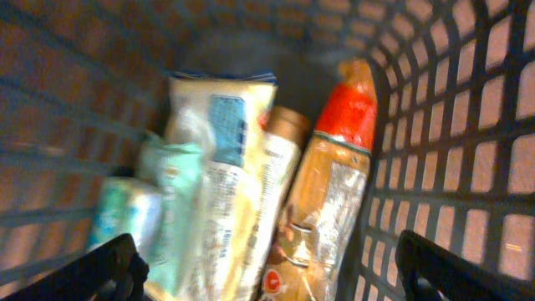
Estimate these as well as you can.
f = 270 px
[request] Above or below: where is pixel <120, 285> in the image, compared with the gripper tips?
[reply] below
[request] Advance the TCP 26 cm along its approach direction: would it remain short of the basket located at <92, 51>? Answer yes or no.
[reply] no
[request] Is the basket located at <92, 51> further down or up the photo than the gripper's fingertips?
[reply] up
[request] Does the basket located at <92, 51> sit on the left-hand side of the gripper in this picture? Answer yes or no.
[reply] yes
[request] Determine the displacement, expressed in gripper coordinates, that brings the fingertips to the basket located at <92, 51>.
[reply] left 12.6 cm, up 5.2 cm, forward 13.4 cm
